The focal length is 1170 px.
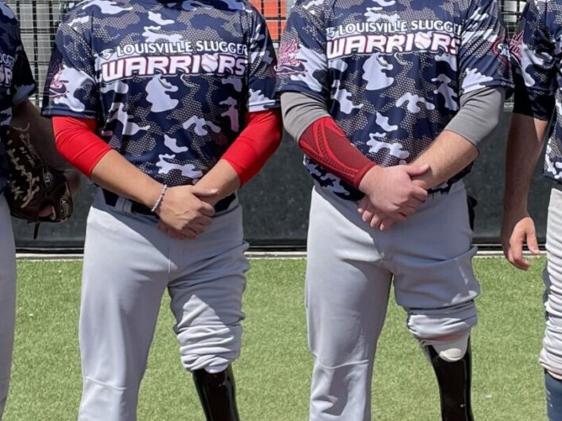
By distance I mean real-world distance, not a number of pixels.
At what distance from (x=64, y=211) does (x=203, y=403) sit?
0.84 meters

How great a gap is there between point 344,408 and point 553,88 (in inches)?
49.8

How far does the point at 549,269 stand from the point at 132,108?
1445 millimetres

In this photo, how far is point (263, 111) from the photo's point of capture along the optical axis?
3790mm

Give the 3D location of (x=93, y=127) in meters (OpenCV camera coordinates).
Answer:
(-0.59, -0.26, 3.81)

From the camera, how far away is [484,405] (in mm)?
5324

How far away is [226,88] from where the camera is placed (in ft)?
12.4

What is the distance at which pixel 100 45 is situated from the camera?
3.74m

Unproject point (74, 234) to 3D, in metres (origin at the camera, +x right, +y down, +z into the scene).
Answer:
(-1.47, 0.18, 8.68)

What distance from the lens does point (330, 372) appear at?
151 inches

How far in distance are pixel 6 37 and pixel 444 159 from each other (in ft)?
4.87

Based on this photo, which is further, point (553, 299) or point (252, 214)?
point (252, 214)

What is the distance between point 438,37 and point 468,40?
11 cm

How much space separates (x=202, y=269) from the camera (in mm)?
3901

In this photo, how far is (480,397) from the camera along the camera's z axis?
5434mm

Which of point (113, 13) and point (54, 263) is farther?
point (54, 263)

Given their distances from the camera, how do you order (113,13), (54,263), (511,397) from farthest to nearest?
(54,263) → (511,397) → (113,13)

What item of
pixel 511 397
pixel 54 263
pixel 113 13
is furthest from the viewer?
pixel 54 263

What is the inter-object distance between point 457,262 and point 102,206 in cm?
115

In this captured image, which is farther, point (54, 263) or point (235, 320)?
point (54, 263)

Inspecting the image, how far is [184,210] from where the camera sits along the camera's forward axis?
144 inches

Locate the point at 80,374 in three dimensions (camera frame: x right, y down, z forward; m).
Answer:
(-1.00, 0.82, 6.05)

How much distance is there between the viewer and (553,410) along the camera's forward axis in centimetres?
384
